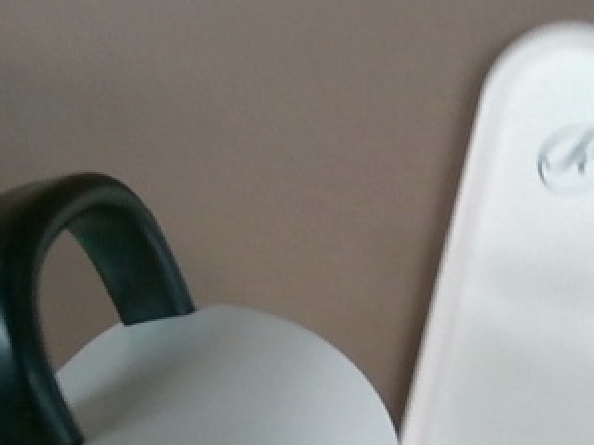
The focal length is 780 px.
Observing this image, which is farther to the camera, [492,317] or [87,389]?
[492,317]

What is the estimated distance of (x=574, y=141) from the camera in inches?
11.99

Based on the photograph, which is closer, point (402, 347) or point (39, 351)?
point (39, 351)

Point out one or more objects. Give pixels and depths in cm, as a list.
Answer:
- tilted white cup [189,435]: 12.4 cm

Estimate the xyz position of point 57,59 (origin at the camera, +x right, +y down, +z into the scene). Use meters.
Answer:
(-0.092, -0.063, 0.337)

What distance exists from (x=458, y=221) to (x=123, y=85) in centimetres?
14.4

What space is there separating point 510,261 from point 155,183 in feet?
0.49

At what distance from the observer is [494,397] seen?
32.8 cm

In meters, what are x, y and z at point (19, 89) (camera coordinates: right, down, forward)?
(-0.108, -0.051, 0.342)

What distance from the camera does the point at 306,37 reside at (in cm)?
31.9

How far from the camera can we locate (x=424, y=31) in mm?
311

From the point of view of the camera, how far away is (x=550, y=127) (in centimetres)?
30.5

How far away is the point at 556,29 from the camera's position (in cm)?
30.0

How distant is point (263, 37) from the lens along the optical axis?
0.32 meters

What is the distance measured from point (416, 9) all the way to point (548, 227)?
0.332 feet

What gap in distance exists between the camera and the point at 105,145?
0.34 meters

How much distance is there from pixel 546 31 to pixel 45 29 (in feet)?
0.64
